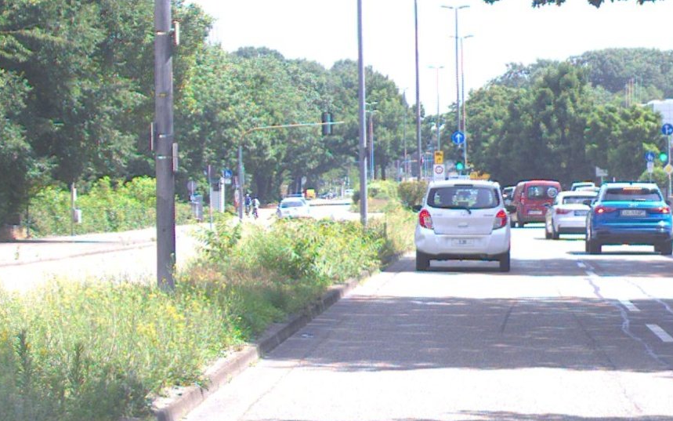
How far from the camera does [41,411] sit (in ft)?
43.3

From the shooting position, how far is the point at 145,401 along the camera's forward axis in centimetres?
1514

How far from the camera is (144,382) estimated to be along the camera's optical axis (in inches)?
651

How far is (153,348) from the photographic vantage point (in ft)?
59.8

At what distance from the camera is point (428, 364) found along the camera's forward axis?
23274mm

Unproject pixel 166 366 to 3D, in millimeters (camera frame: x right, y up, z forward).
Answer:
(-1079, -986, 17152)

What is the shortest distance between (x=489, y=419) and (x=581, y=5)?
3194 centimetres

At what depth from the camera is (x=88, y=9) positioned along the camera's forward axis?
79.6 metres

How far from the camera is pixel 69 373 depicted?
14653 millimetres

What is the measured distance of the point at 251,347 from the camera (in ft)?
70.0

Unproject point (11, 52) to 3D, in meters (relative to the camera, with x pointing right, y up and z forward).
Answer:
(-9.11, 4.40, 75.81)

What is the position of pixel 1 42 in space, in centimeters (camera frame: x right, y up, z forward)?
(-893, 445, 7211)

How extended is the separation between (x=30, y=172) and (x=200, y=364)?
62960 millimetres

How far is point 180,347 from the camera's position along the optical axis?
18.0 meters
